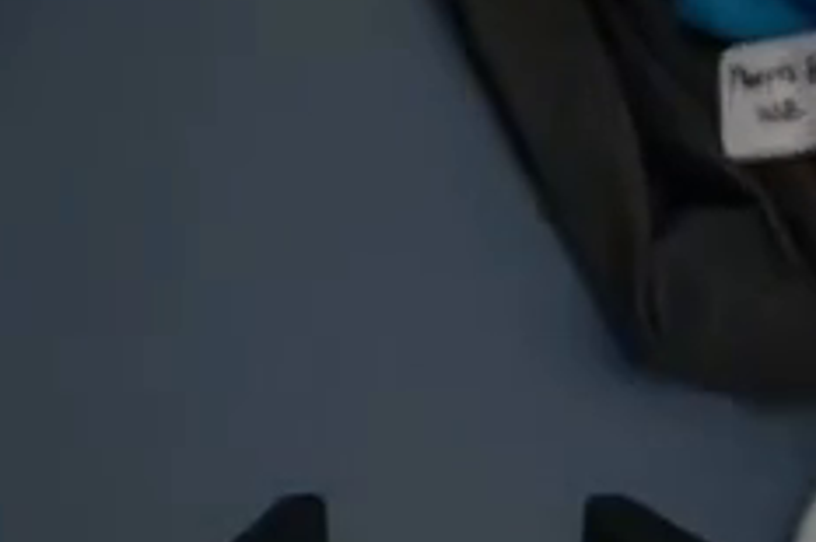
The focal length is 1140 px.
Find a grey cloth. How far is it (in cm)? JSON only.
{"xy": [782, 274], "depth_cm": 36.6}
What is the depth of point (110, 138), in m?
0.33
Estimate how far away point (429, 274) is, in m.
0.36
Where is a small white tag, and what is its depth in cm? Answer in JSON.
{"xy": [800, 85], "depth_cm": 36.1}
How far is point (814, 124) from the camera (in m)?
0.36
